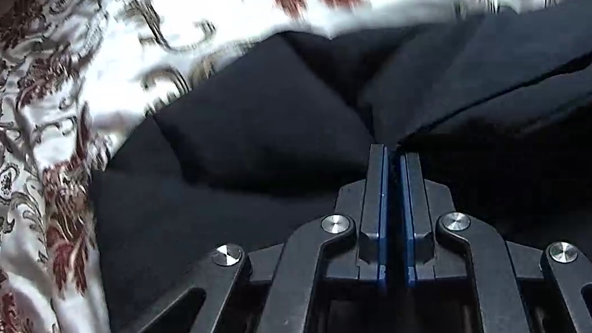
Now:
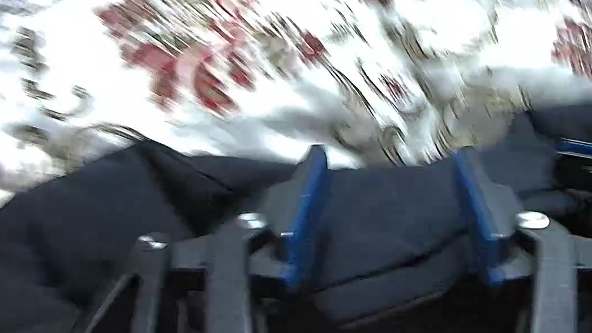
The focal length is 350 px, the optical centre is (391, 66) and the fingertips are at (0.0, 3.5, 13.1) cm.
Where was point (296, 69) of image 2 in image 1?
out of view
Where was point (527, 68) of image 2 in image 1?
out of view
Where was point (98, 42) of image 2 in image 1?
out of view
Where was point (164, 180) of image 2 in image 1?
[311, 59]
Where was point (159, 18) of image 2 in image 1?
out of view
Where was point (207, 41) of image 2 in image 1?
out of view
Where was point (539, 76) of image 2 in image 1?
out of view
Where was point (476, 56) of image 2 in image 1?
out of view
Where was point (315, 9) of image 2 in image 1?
out of view
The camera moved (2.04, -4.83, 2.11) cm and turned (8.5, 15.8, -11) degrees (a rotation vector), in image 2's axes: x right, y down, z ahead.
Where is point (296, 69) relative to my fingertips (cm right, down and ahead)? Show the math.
In image 1: out of view, so can't triangulate
Estimated depth ≈ 26.4 cm
Right of the camera ≈ -7.3 cm
Down from the camera ≈ 0.3 cm
From the fingertips = (right, down, depth) - fingertips = (-7.3, 0.3, 26.4) - (0.0, 3.5, 13.1) = (-7.3, -3.2, 13.3) cm
Would closing now pinch that exact spot? no
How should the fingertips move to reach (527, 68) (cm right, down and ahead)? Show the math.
In image 1: out of view, so can't triangulate
Estimated depth ≈ 33.2 cm
Right of the camera ≈ 13.6 cm
Down from the camera ≈ 0.2 cm
From the fingertips = (right, down, depth) - fingertips = (13.6, 0.2, 33.2) - (0.0, 3.5, 13.1) = (13.6, -3.3, 20.1) cm
Would closing now pinch that exact spot? no
